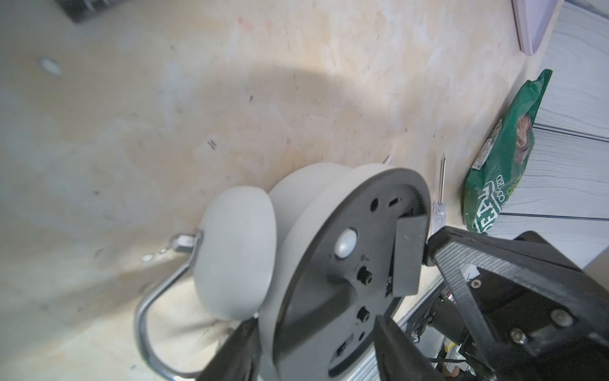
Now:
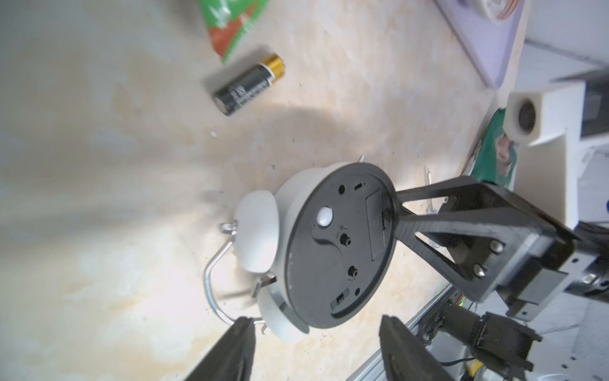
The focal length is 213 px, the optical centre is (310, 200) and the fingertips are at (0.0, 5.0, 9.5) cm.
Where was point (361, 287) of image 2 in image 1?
[367, 329]
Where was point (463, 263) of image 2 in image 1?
[497, 316]
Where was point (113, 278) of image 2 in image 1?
out of view
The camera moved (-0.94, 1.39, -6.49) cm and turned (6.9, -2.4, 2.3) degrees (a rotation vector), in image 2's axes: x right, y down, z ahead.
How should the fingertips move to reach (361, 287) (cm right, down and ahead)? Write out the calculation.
Same point in image 1: (367, 329)
Lens distortion: small
Without the rotation = (367, 329) rotated by (-6.9, 2.4, -2.3) degrees = (388, 366)
Shift in y = 366 - 287 = 79 px
Pixels from centre = 366 - 200 = 166 px
Depth = (focal length * move down - pixels from centre * move ahead) / shift = (213 * 1.39 - 166 * (-6.49)) / 79 = (296.07 - (-1077.34)) / 79 = 1373.41 / 79 = 17.4 cm
Right of the camera ~ 4.1 cm
Down from the camera ~ 6.6 cm
Offset = (right, down, depth) - fingertips = (4.1, 6.6, 17.4) - (0.0, 5.0, 9.5) = (4.1, 1.6, 7.9) cm
Is that point where the fingertips would close? no
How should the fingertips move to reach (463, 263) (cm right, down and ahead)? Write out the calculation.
Same point in image 1: (497, 316)
Lens distortion: small
Without the rotation = (497, 316) rotated by (-6.9, 2.4, -2.3) degrees = (535, 349)
Shift in y = 349 - 263 = 86 px
Pixels from centre = 349 - 200 = 149 px
Depth = (focal length * move down - pixels from centre * move ahead) / shift = (213 * 1.39 - 149 * (-6.49)) / 86 = (296.07 - (-967.01)) / 86 = 1263.08 / 86 = 14.7 cm
Right of the camera ~ 10.5 cm
Down from the camera ~ 4.0 cm
Offset = (right, down, depth) - fingertips = (10.5, 4.0, 14.7) - (0.0, 5.0, 9.5) = (10.5, -1.0, 5.2) cm
Is that point where the fingertips would close? no
